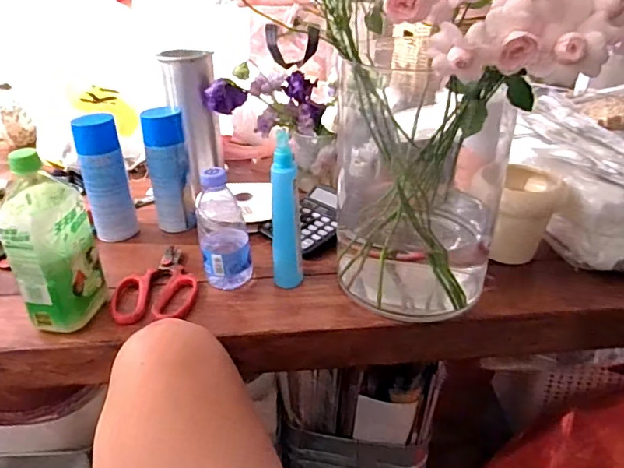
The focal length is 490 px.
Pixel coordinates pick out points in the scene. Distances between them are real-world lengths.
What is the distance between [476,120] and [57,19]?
5.509ft

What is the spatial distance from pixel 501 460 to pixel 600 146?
2.348 ft

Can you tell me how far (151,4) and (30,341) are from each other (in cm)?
140.1

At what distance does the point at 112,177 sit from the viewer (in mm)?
745

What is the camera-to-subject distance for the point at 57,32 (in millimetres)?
1666

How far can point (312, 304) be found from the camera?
64.2 centimetres

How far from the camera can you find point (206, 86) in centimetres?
84.3

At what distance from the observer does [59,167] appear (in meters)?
1.003

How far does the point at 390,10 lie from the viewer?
1.116ft

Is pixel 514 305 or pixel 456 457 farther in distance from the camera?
pixel 456 457

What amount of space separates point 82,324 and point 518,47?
0.553 meters

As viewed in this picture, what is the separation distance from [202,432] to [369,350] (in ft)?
0.774

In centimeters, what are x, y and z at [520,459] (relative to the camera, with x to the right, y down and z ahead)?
(43.7, 47.4, 108.3)

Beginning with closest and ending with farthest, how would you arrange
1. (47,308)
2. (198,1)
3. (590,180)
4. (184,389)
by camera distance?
(184,389), (47,308), (590,180), (198,1)

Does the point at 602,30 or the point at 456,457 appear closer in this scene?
the point at 602,30

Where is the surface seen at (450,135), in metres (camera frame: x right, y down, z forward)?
(0.153, -0.109, 0.548)

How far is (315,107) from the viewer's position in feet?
2.798

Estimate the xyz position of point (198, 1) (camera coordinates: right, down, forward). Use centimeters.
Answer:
(-39.5, -80.1, 164.1)

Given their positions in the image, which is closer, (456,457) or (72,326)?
(72,326)

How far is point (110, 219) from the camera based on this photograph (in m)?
0.773

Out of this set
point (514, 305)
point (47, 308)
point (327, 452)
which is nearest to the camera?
point (47, 308)

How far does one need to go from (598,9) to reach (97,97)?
99.9 centimetres

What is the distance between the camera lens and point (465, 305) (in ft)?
1.997
